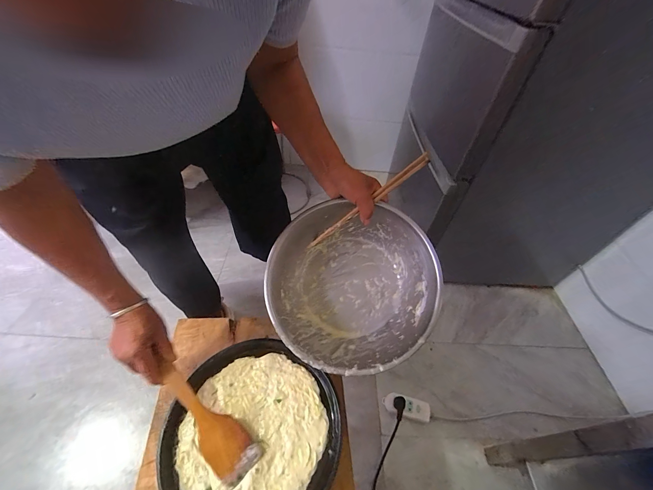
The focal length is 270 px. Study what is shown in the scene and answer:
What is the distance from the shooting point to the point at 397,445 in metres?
0.772

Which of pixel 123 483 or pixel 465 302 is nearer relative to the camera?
pixel 123 483

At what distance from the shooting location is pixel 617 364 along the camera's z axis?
1.022m

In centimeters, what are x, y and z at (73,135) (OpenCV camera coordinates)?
(-23.6, -10.2, 25.6)

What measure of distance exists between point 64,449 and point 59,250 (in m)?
0.687

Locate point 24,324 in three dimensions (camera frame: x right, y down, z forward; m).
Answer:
(-0.953, 0.250, 0.866)

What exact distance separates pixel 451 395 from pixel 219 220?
3.592 ft

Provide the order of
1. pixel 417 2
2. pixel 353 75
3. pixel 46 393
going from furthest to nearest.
pixel 353 75 → pixel 417 2 → pixel 46 393

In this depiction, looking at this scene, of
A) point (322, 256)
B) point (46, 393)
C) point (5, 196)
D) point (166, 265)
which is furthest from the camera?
point (46, 393)

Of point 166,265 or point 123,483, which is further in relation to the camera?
point 123,483

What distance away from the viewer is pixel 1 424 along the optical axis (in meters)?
0.712

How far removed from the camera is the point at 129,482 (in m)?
0.678

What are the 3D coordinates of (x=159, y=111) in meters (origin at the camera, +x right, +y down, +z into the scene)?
(-0.178, -0.142, 0.292)

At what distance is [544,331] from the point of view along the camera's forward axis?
104.9cm

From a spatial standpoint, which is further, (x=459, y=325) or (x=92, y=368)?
(x=459, y=325)

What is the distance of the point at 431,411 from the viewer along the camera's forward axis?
82.6 centimetres

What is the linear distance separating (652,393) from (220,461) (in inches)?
54.40

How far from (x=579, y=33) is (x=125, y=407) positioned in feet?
4.278

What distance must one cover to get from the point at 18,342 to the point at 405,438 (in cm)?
120.7

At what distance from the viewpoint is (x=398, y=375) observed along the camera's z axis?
88.0 centimetres

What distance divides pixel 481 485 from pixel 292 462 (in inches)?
25.70

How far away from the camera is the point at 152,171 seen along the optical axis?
527 millimetres

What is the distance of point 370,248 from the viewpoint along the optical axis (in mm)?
550
